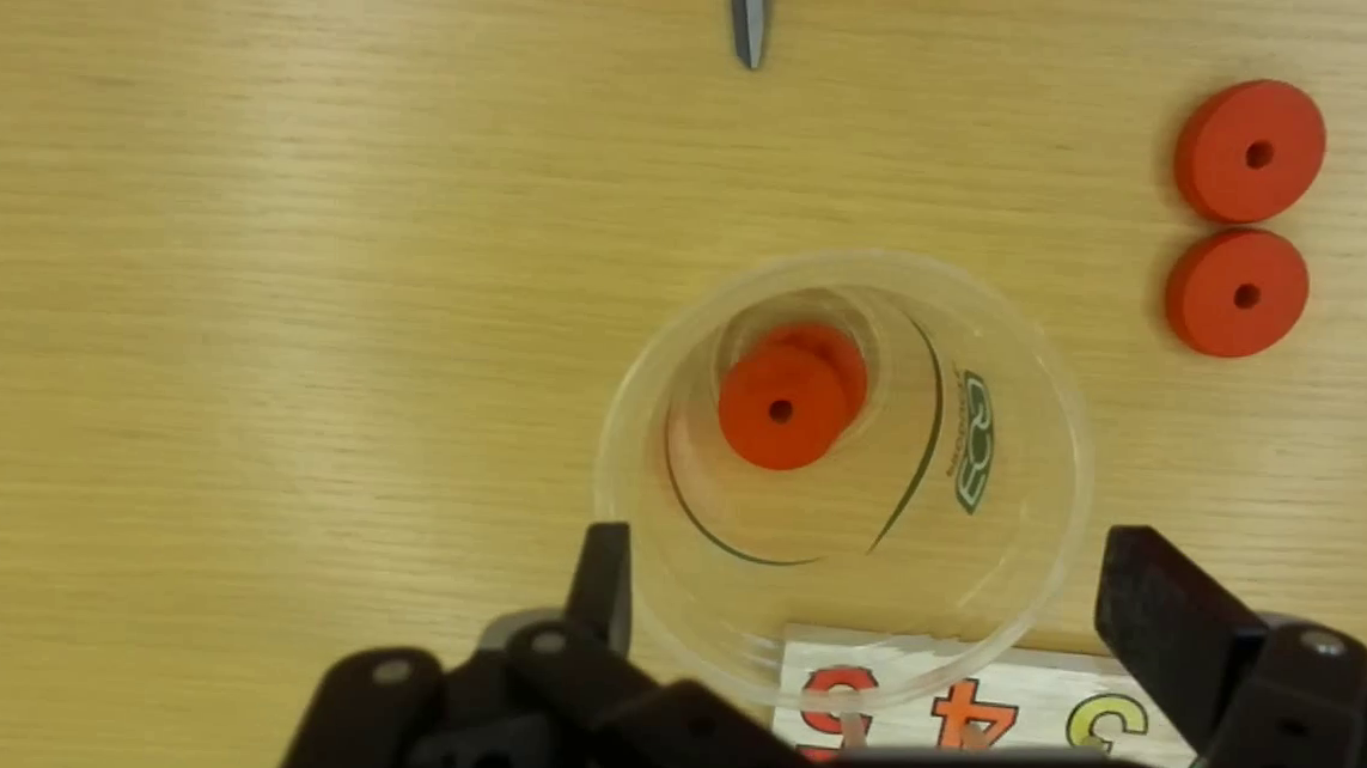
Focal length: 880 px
* **the orange circle at (1239,284) width:** 38 mm
* **the small red-orange round disc at (781,409) width across:** 36 mm
* **measured distance the orange circle at (1239,284) to the small red-orange round disc at (781,409):** 134 mm
* **camera proximity the numbered peg board at (1048,700) vs the orange circle at (1239,284):** The orange circle
* **the small red-orange round disc at (781,409) depth value:** 256 mm
